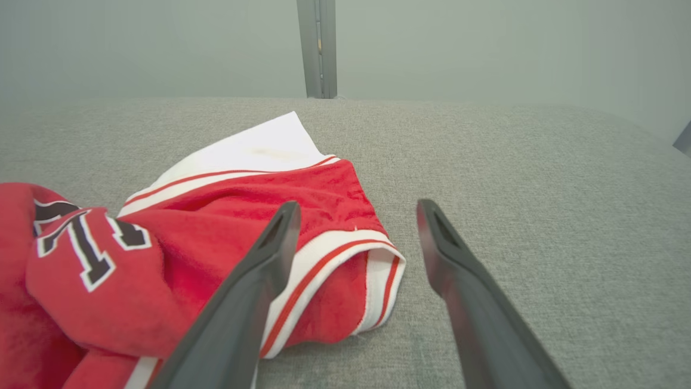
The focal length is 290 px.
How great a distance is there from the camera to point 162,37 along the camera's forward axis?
0.614 m

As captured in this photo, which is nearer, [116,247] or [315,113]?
[116,247]

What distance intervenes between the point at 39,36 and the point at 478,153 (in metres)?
0.930

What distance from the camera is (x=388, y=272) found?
6.31 inches

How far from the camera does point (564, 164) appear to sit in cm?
26.4

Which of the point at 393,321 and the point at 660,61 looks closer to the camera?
the point at 393,321

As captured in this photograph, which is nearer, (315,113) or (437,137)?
(437,137)

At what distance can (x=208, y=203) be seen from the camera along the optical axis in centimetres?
16.8

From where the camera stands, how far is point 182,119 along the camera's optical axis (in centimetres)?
32.6

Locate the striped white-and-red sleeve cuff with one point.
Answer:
[376,270]

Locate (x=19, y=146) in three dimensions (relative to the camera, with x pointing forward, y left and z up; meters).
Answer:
(0.288, 0.338, 0.049)

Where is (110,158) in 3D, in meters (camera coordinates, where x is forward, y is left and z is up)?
(0.263, 0.213, 0.033)

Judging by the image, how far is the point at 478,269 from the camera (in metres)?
0.075

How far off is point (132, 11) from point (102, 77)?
0.627ft

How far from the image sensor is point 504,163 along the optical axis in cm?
26.2

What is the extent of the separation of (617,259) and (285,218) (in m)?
0.217

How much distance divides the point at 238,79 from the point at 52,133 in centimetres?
42.4

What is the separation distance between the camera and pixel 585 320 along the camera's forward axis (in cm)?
15.6
